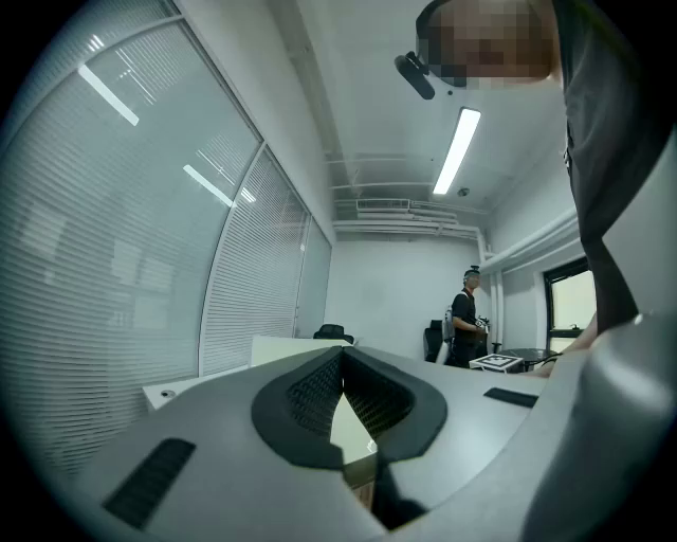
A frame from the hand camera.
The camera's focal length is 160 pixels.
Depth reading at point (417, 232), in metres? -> 2.55 m.
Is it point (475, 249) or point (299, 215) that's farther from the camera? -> Point (475, 249).
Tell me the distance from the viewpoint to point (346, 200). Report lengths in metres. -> 2.69 m.
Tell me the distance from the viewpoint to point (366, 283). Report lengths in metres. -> 2.73 m.
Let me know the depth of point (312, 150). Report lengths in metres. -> 1.73 m.
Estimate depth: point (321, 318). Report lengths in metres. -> 2.43 m.
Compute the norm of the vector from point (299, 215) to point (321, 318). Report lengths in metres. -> 1.56 m.
